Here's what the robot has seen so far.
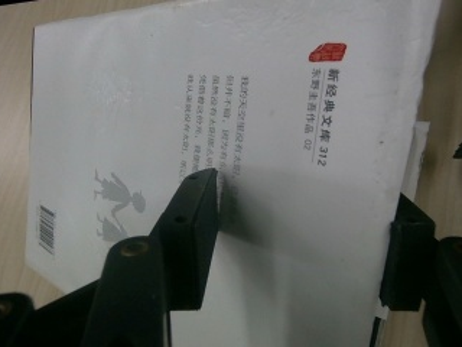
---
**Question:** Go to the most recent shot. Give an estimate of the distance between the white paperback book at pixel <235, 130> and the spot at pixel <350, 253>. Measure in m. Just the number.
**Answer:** 0.056

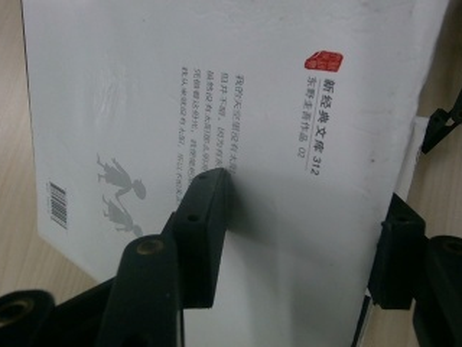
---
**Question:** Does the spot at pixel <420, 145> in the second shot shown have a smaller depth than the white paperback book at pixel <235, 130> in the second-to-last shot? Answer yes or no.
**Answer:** No

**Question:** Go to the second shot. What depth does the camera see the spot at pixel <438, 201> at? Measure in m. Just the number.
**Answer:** 0.186

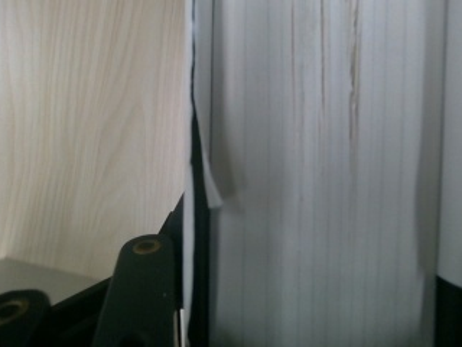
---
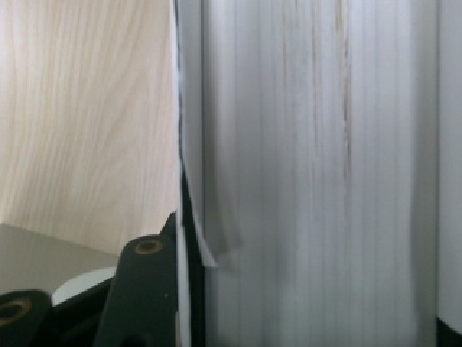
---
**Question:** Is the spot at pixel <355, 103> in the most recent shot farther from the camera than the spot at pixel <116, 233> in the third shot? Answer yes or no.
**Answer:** No

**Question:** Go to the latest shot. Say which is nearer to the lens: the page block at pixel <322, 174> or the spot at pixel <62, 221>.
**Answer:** page block at pixel <322, 174>

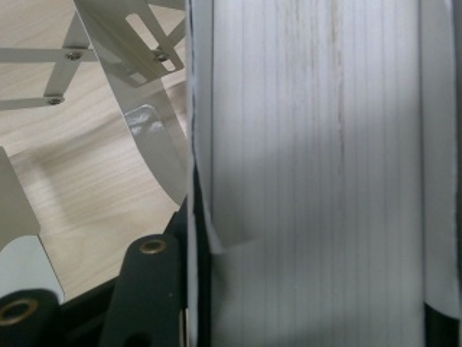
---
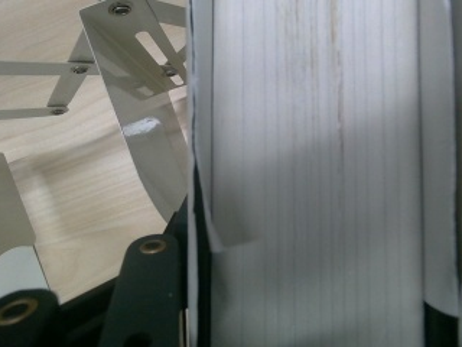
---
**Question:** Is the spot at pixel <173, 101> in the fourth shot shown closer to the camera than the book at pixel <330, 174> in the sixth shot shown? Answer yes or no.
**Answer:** No

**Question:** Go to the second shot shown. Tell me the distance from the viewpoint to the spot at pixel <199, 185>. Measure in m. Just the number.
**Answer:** 0.095

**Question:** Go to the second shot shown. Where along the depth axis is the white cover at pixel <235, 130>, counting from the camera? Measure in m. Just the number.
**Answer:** 0.106

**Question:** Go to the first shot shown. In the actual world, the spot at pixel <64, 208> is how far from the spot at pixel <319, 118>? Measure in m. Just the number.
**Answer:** 0.186

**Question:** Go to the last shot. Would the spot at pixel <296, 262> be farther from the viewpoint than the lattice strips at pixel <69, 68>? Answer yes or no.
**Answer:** No

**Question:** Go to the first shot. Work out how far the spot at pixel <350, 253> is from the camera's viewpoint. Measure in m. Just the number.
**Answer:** 0.084

